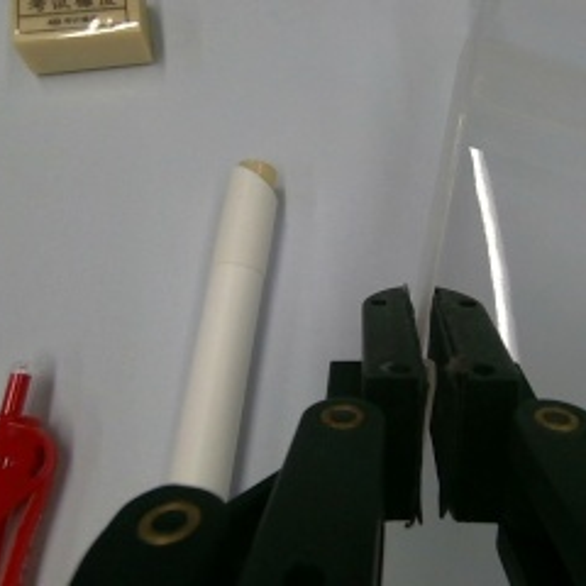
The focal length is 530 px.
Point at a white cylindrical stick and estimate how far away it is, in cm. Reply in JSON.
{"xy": [220, 360], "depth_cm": 12.0}
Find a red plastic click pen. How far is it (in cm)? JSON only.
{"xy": [6, 482], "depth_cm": 10.6}
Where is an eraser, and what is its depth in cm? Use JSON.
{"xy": [76, 35], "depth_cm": 13.7}
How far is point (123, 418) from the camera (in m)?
0.120
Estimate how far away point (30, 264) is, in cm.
13.0
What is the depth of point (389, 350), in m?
0.082
